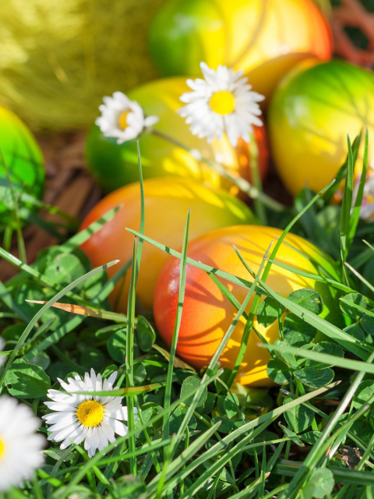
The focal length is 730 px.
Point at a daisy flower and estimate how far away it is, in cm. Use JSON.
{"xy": [86, 413], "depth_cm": 17.1}
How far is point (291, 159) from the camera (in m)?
0.264
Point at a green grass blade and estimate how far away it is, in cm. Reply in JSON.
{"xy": [176, 327], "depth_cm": 17.1}
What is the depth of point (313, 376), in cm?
17.6
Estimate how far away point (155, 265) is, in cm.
22.4
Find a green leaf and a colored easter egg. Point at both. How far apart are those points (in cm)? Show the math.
Green leaf: at (26, 380), depth ≈ 18.3 cm
Colored easter egg: at (217, 306), depth ≈ 18.9 cm
Gap in the image plane ≈ 5.1 cm
Depth gap = 18.9 − 18.3 = 0.6 cm
Straight-line distance = √(gap in the image plane² + depth gap²) = √(5.1² + 0.6²) = 5.1 cm
